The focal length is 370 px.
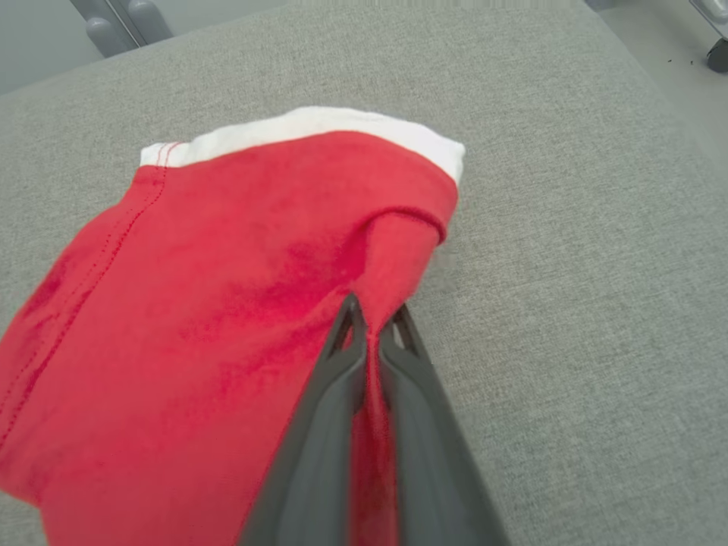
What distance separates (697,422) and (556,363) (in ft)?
0.188

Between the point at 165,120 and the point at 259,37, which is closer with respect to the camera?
the point at 165,120

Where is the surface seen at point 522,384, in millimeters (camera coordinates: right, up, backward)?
(68, -48, -161)

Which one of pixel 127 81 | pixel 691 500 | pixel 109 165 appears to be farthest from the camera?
pixel 127 81

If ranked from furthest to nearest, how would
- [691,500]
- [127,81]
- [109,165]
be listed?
1. [127,81]
2. [109,165]
3. [691,500]

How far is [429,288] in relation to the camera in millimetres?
180

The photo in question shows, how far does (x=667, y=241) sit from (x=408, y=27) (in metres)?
0.208

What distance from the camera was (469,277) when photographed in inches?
7.15

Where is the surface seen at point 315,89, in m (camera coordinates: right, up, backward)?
(-0.031, 0.115, -0.232)

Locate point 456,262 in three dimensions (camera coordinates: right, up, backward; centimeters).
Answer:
(4.6, 0.5, -18.5)

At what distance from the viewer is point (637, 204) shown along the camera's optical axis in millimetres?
189

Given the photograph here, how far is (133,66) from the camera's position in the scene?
0.255 m

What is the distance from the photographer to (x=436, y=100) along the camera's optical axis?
22.7 centimetres

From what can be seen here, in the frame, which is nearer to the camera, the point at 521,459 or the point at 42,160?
the point at 521,459

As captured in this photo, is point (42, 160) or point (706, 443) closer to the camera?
point (706, 443)

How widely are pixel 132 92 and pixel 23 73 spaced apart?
400mm

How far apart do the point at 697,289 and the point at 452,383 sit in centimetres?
12.2

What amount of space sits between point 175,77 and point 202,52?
0.093 ft

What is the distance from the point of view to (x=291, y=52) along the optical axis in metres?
0.249

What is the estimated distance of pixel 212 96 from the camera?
23.5cm

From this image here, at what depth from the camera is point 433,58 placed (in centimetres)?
24.2

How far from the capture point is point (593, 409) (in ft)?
0.510

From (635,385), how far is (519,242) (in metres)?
0.079
